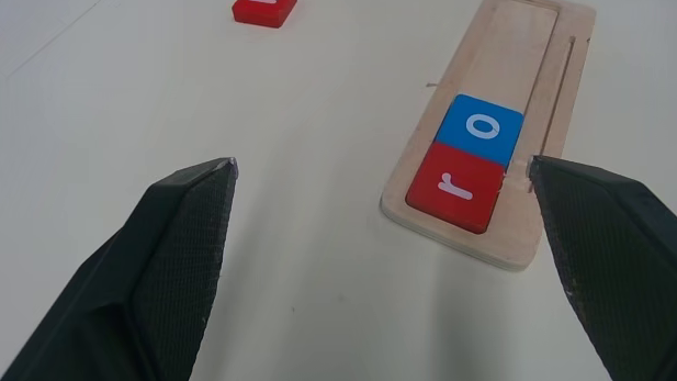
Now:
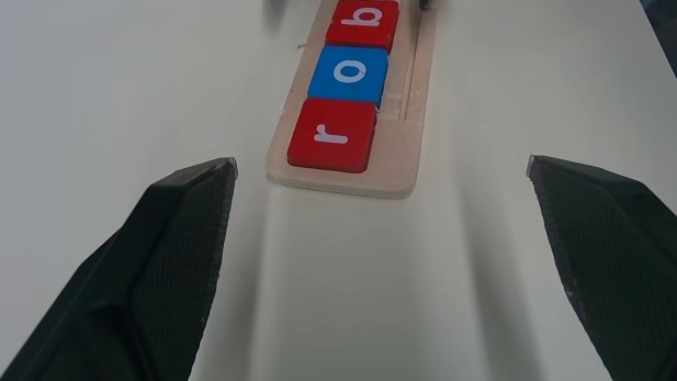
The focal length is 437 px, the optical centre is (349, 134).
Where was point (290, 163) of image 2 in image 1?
[408, 203]
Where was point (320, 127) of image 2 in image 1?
[446, 176]
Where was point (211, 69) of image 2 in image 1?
[339, 85]
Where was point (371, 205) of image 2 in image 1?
[481, 270]
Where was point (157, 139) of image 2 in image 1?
[278, 141]
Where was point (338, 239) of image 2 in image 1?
[442, 295]
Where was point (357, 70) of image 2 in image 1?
[490, 127]
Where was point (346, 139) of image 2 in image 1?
[470, 196]
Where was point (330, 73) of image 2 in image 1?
[462, 122]
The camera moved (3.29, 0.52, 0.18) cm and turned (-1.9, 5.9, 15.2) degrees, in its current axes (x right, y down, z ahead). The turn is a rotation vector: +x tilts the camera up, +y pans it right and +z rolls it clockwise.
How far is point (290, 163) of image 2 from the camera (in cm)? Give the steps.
Match in image 1: (408, 203)
Lens distortion: small
Without the rotation = (408, 203) rotated by (1.9, -5.9, -15.2) degrees = (377, 176)
Parallax in x = 377 - 290 = 87 px
Pixels from centre = 377 - 349 = 28 px
Depth = (focal length * move right - pixels from centre * move ahead) / parallax = (437 * 3.29 - 28 * 0.18) / 87 = (1437.73 - 5.04) / 87 = 1432.69 / 87 = 16.5 cm
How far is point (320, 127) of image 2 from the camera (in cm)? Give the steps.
Match in image 1: (446, 176)
Lens distortion: small
Without the rotation = (446, 176) rotated by (1.9, -5.9, -15.2) degrees = (406, 140)
Parallax in x = 406 - 320 = 86 px
Pixels from centre = 406 - 349 = 57 px
Depth = (focal length * move right - pixels from centre * move ahead) / parallax = (437 * 3.29 - 57 * 0.18) / 86 = (1437.73 - 10.26) / 86 = 1427.47 / 86 = 16.6 cm
